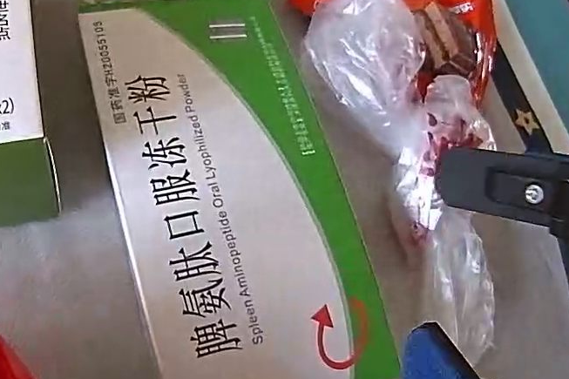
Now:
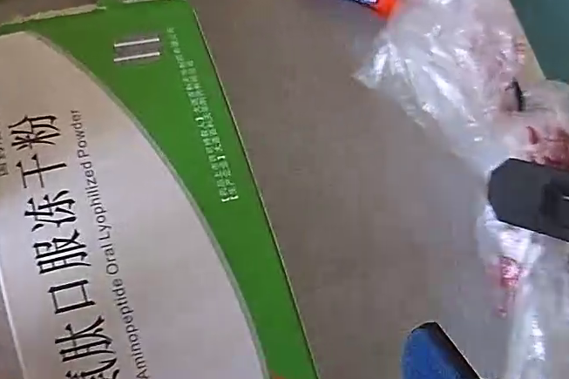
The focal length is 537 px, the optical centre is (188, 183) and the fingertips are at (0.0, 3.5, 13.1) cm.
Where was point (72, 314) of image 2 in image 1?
[185, 240]
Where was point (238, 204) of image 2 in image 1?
[315, 157]
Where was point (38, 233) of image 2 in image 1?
[154, 171]
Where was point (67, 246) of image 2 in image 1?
[179, 182]
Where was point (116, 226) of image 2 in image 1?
[220, 168]
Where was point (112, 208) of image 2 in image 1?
[216, 153]
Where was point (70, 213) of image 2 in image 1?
[181, 156]
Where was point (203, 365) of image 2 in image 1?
[293, 286]
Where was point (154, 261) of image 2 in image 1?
[252, 199]
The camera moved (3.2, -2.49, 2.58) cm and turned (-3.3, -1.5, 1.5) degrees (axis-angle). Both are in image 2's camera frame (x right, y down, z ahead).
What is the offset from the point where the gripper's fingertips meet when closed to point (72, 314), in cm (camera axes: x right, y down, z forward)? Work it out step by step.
Match in image 1: (185, 240)
Lens distortion: small
Corrected for the turn = (185, 240) rotated by (3.3, 1.5, -1.5) degrees = (200, 209)
Parallax in x = 200 - 72 = 128 px
Pixels from centre = 200 - 188 = 12 px
Depth = (focal length × move right - pixels from centre × move ahead) / parallax = (537 × 3.2 - 12 × 2.58) / 128 = (1718.4 - 30.96) / 128 = 1687.44 / 128 = 13.2 cm
Right of the camera = (x - centre x) × depth / focal length = (72 - 188) × 13.2 / 537 = -2.9 cm
Down from the camera = (y - centre y) × depth / focal length = (314 - 183) × 13.2 / 537 = 3.2 cm
From the fingertips = (right, down, depth) - fingertips = (-2.9, 3.2, 13.2) - (0.0, 3.5, 13.1) = (-2.9, -0.3, 0.1) cm
Between the fingers? maybe
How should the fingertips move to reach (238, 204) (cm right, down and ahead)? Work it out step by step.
Match in image 1: (315, 157)
Lens distortion: small
Corrected for the turn = (315, 157) rotated by (3.3, 1.5, -1.5) degrees = (329, 122)
Parallax in x = 329 - 238 = 91 px
Pixels from centre = 329 - 188 = 141 px
Depth = (focal length × move right - pixels from centre × move ahead) / parallax = (537 × 3.2 - 141 × 2.58) / 91 = (1718.4 - 363.78) / 91 = 1354.62 / 91 = 14.9 cm
Right of the camera = (x - centre x) × depth / focal length = (238 - 188) × 14.9 / 537 = 1.4 cm
Down from the camera = (y - centre y) × depth / focal length = (204 - 183) × 14.9 / 537 = 0.6 cm
From the fingertips = (right, down, depth) - fingertips = (1.4, 0.6, 14.9) - (0.0, 3.5, 13.1) = (1.4, -2.9, 1.8) cm
Between the fingers? no
